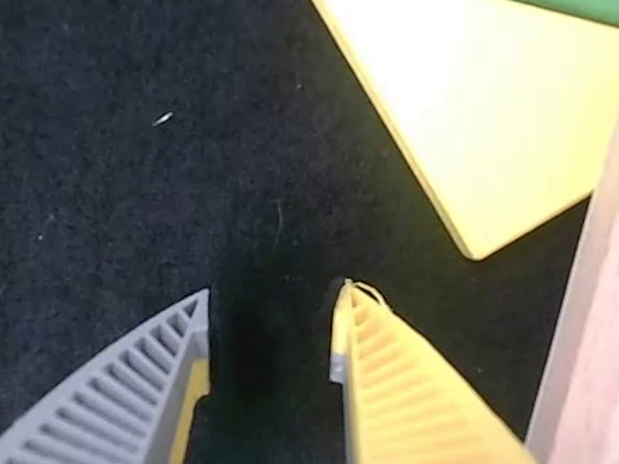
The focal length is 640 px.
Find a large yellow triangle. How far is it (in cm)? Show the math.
Pixel: (494, 90)
Edges: (448, 228), (507, 0)
Span in the image = sqrt((507 - 448)**2 + (228 - 0)**2) = 236 px
True span ~ 4.3 cm
Depth = focal length * true span / span in the image = 640 * 4.3 / 236 = 11.7 cm
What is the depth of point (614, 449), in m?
0.12
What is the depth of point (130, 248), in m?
0.13
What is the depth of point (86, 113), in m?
0.13
